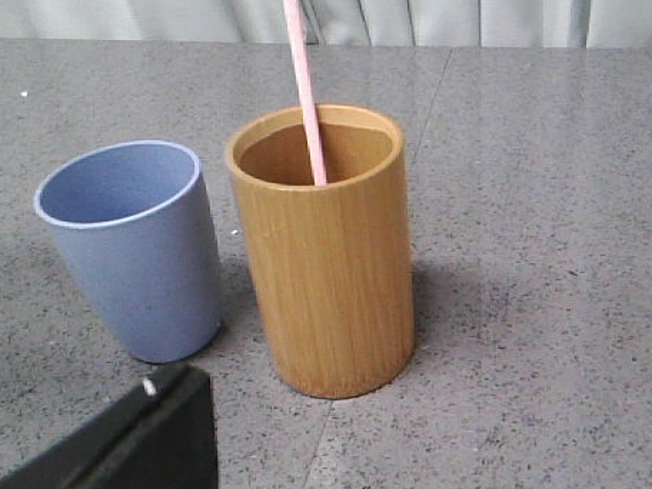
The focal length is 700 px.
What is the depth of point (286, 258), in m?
0.315
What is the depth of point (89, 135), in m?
0.622
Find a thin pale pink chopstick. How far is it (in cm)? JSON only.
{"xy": [296, 52], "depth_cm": 34.1}
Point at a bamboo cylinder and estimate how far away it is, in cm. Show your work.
Location: (331, 250)
Edge pixels: (248, 258), (409, 244)
Apparent span = sqrt((409 - 248)^2 + (258 - 244)^2) = 162 px
Physical span ≈ 7.6 cm
Distance from the camera = focal length * physical span / apparent span = 700 * 7.6 / 162 = 32.8 cm
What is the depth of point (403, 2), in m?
0.731
